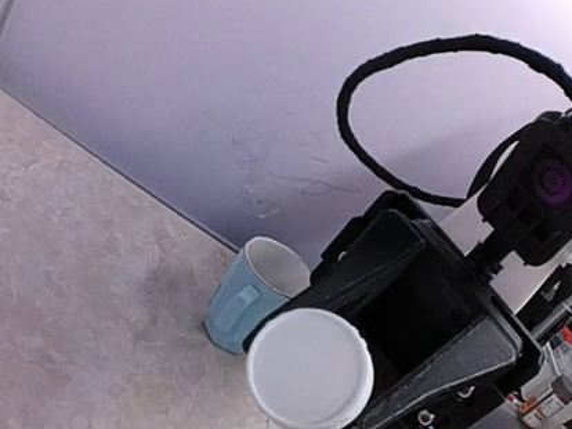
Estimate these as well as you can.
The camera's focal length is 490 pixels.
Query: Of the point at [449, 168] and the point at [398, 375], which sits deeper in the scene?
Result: point at [449, 168]
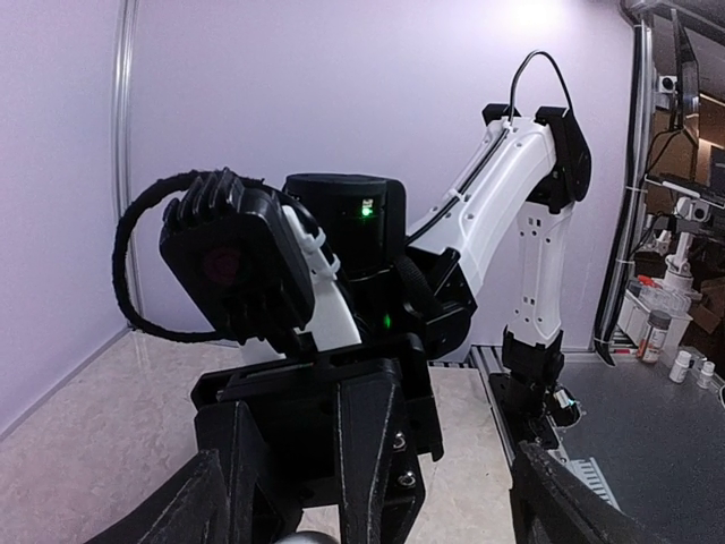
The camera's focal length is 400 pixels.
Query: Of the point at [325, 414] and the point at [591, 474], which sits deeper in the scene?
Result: point at [591, 474]
